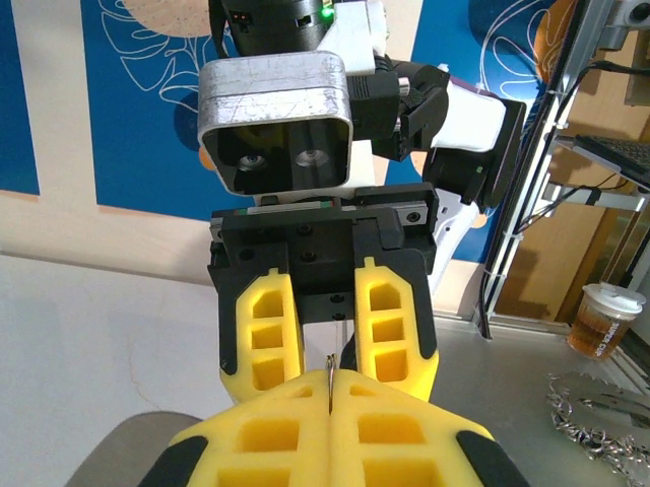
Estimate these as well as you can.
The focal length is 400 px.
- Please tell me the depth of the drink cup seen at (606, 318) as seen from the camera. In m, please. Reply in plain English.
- The drink cup seen at (606, 318) lies at roughly 0.727 m from the camera.
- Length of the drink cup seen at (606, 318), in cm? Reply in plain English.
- Measured end to end, the drink cup seen at (606, 318) is approximately 14.5 cm.
